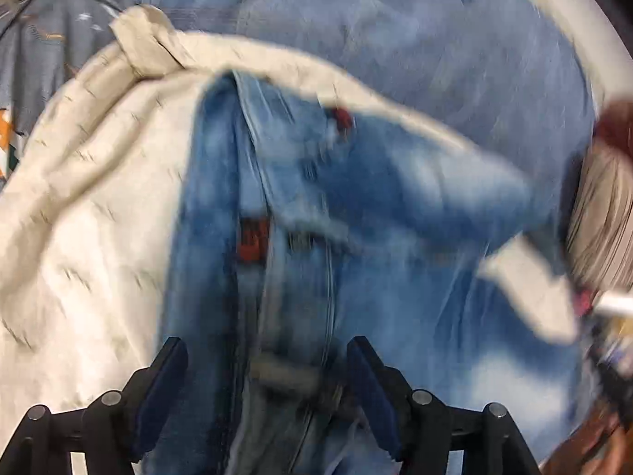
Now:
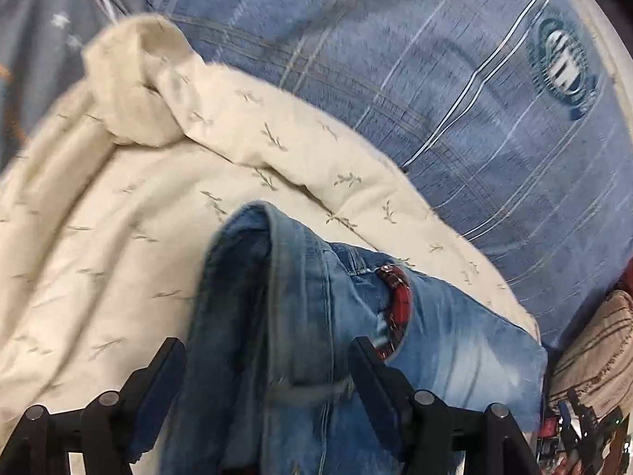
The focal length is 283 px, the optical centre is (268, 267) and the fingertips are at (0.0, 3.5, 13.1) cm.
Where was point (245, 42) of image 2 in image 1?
[207, 14]
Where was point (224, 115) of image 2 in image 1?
[204, 52]
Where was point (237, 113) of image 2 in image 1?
[212, 48]
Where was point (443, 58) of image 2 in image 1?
out of view
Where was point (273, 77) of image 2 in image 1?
[230, 30]
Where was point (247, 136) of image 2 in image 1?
[221, 58]
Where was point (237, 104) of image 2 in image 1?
[210, 44]
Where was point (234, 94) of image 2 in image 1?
[208, 41]
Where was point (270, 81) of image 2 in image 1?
[229, 32]
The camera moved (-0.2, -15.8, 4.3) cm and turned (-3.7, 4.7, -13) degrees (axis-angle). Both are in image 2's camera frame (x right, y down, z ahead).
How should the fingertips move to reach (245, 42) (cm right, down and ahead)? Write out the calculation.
Match in image 1: (207, 14)
Lens distortion: too large to triangulate
Depth ≈ 17.6 cm
Right of the camera ≈ -1.9 cm
Down from the camera ≈ -18.3 cm
Offset = (right, down, depth) - fingertips = (-1.9, -18.3, 17.6) - (0.0, 3.5, 13.1) = (-1.9, -21.8, 4.5) cm
Between the fingers? no
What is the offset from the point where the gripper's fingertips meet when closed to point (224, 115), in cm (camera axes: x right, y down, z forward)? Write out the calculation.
Match in image 1: (204, 52)
Lens distortion: too large to triangulate
Depth ≈ 17.4 cm
Right of the camera ≈ -3.1 cm
Down from the camera ≈ -10.5 cm
Offset = (right, down, depth) - fingertips = (-3.1, -10.5, 17.4) - (0.0, 3.5, 13.1) = (-3.1, -14.0, 4.3) cm
Between the fingers? no
